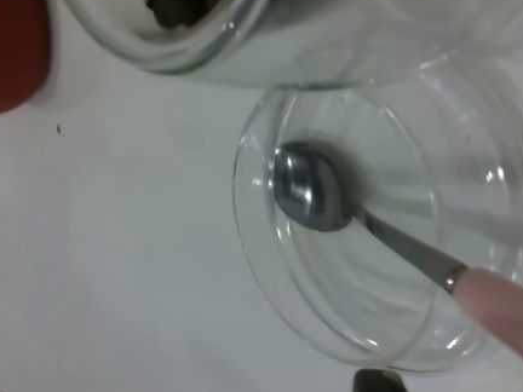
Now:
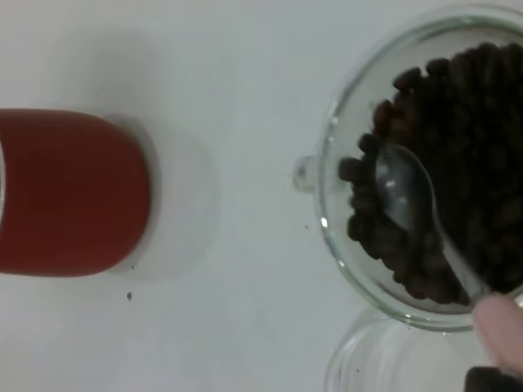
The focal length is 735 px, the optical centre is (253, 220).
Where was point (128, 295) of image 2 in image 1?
[57, 128]
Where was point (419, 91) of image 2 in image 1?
out of view
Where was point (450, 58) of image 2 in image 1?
out of view
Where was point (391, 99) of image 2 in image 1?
out of view
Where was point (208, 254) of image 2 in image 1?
[112, 58]
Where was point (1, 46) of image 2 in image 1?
out of view
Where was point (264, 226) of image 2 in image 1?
hidden
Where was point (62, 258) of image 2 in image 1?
out of view
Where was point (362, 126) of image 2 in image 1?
out of view
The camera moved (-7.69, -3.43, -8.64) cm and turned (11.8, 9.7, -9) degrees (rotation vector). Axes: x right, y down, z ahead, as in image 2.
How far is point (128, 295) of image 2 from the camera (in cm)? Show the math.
In image 1: (57, 128)
Lens distortion: small
Corrected for the turn = (57, 128) rotated by (-11.8, -9.7, 9) degrees = (-75, 237)
Disparity in x = -75 - 128 = -203 px
Pixels from centre = -75 - 253 = -328 px
Depth = (focal length * move right - pixels from centre * move ahead) / disparity = (735 * (-7.69) - (-328) * (-8.64)) / (-203) = (-5652.15 - 2833.92) / (-203) = -8486.07 / (-203) = 41.8 cm
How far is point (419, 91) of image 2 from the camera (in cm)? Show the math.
In image 1: out of view, so can't triangulate
Estimated depth ~ 21.7 cm
